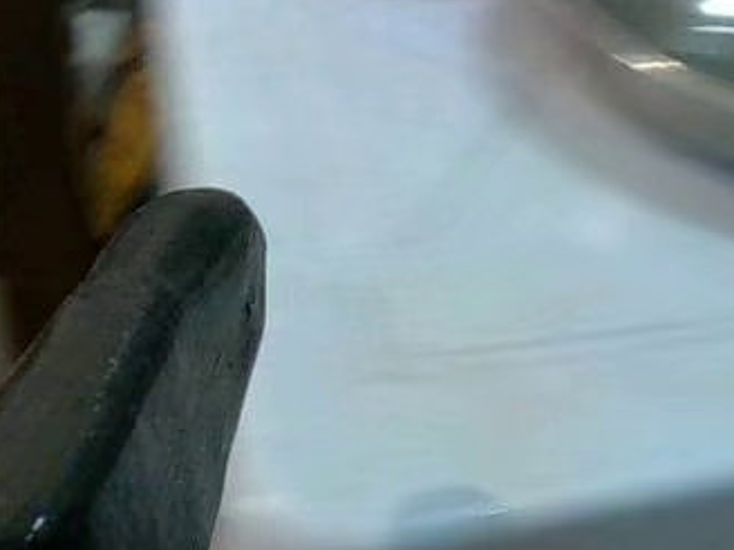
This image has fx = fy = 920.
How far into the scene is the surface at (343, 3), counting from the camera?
The surface at (343, 3) has a depth from the camera of 11.7 inches.
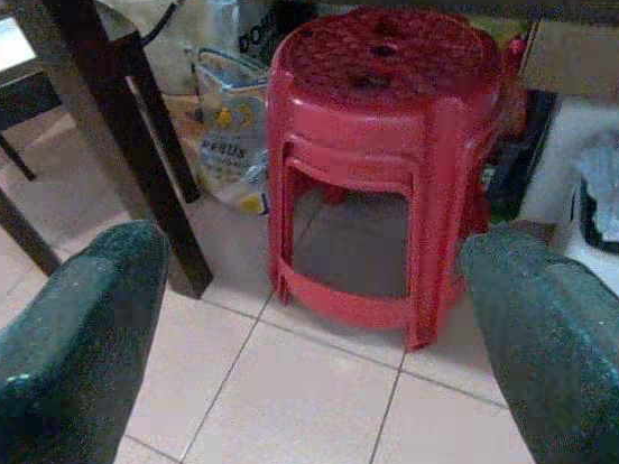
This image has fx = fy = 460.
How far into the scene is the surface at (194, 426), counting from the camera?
The surface at (194, 426) has a depth from the camera of 30.3 inches.
